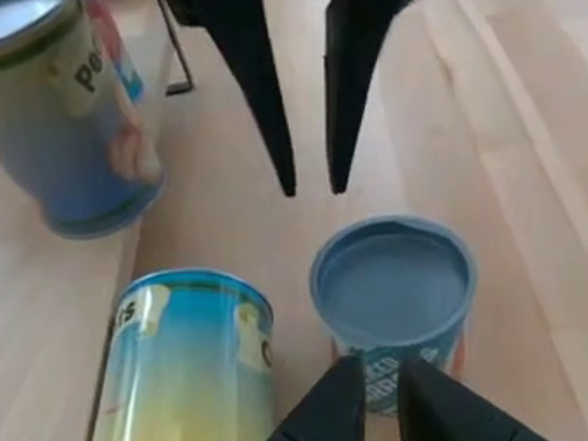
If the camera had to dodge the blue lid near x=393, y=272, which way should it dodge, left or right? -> left
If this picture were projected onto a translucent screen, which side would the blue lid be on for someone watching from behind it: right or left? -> left
